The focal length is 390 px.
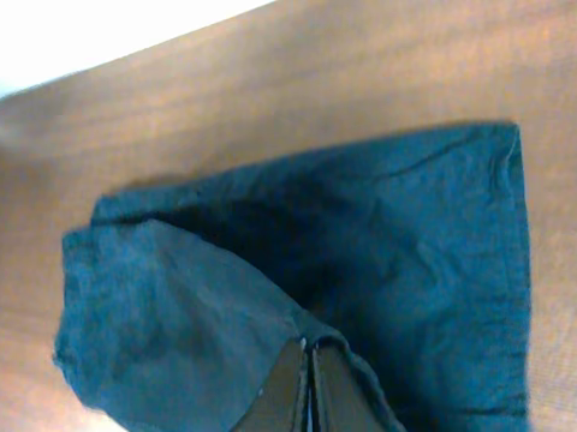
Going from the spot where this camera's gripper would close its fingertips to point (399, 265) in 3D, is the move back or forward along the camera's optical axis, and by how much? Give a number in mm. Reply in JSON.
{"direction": "forward", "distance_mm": 203}

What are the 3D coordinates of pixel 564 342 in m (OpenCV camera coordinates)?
(0.178, 0.082, 0.240)

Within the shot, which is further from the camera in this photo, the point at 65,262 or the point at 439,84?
the point at 65,262

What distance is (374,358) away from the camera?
0.293 m

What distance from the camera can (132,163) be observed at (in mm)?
518

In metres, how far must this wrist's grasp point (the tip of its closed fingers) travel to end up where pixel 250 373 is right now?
0.248

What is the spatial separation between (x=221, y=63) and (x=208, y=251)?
9.30 inches

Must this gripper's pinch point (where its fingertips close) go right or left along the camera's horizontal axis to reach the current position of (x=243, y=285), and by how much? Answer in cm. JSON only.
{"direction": "left", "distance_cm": 4.3}

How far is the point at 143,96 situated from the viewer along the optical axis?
0.540 metres

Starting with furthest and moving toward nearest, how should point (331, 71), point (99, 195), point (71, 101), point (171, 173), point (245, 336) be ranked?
point (71, 101)
point (99, 195)
point (171, 173)
point (331, 71)
point (245, 336)

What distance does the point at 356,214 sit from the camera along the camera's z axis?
12.88 inches

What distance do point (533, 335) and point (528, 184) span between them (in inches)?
4.13

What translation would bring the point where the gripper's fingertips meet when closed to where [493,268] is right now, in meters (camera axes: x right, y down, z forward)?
(0.140, 0.002, 0.171)

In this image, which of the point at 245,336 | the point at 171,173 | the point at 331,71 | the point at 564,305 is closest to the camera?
the point at 564,305

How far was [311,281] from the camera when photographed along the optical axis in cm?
33.7

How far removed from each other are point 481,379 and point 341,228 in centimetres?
15.2

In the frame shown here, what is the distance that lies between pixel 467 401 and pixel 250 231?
0.758 ft

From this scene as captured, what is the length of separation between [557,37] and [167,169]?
1.339 ft

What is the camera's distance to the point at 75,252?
0.494 m

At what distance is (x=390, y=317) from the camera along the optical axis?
29.2 cm

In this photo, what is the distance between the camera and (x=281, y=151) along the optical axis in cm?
39.3

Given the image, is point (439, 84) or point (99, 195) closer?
point (439, 84)

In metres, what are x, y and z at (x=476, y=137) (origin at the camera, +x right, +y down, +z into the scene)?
(0.145, -0.060, 0.291)

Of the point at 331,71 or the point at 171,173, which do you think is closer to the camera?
the point at 331,71

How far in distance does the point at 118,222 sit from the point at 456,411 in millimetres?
407

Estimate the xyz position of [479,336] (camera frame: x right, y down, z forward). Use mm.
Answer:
(132, 84, 262)

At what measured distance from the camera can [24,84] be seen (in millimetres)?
724
